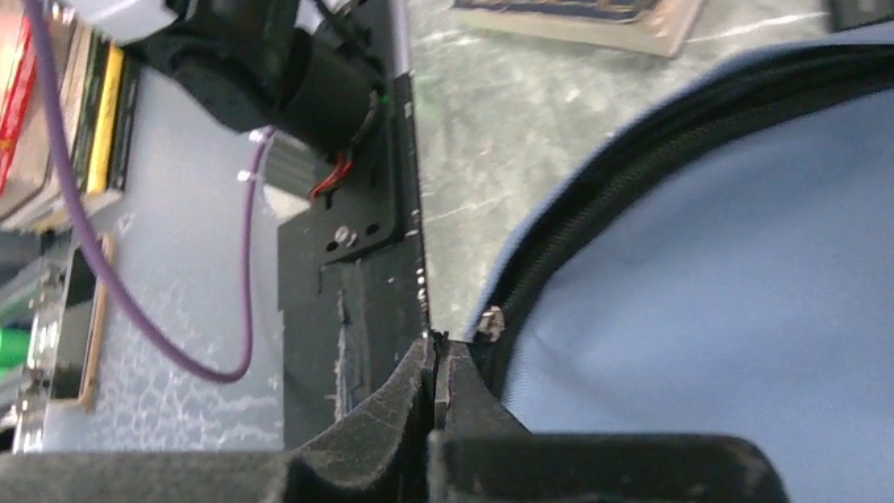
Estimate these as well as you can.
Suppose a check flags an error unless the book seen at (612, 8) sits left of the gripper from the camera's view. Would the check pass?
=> no
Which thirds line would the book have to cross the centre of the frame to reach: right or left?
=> left
